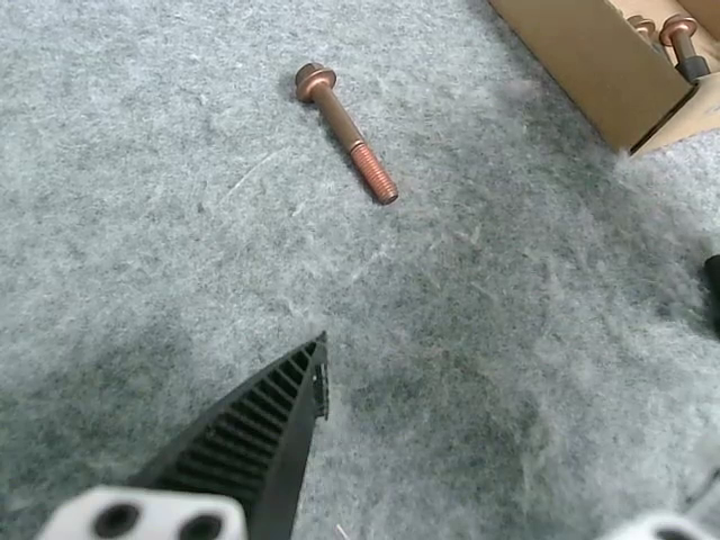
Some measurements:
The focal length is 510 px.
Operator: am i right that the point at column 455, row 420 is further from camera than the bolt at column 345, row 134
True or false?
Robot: false
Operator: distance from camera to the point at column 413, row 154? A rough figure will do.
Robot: about 25 centimetres
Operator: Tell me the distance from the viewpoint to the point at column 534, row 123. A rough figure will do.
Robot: about 27 centimetres
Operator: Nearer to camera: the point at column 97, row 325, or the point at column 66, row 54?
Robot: the point at column 97, row 325
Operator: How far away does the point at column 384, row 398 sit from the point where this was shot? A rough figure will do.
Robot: about 18 centimetres
